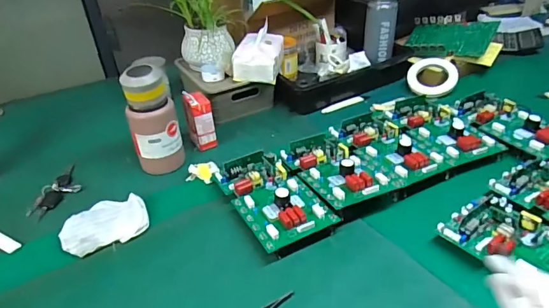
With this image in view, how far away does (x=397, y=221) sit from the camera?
2.158ft

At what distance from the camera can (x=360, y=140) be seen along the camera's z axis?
2.585ft

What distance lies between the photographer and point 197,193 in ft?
2.447

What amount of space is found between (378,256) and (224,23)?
644 millimetres

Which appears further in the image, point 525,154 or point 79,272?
point 525,154

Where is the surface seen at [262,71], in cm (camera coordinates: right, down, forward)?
(-2.6, -18.0, 89.2)

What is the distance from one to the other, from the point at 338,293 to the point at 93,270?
356 mm

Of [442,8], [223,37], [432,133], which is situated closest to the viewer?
[432,133]

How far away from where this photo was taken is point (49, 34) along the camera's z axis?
1601mm

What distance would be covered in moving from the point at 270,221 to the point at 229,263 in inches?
3.42

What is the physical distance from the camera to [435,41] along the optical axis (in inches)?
43.50

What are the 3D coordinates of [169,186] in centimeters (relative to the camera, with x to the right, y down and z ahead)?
(-19.9, 6.2, 77.5)

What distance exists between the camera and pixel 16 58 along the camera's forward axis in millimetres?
1476

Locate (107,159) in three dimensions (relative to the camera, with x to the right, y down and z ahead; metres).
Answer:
(-0.343, 0.011, 0.843)

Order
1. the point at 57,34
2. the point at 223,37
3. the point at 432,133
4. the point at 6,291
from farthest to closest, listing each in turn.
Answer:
1. the point at 57,34
2. the point at 223,37
3. the point at 432,133
4. the point at 6,291

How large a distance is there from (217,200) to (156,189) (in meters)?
0.133

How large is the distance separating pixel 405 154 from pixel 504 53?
2.217ft

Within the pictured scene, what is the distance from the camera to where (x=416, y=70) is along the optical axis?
3.316 feet

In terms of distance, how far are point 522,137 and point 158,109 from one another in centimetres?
68.0

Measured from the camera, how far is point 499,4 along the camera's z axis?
1.490m

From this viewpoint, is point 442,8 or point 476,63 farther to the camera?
point 442,8

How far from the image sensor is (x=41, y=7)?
5.099ft

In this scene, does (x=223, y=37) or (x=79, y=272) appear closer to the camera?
(x=79, y=272)
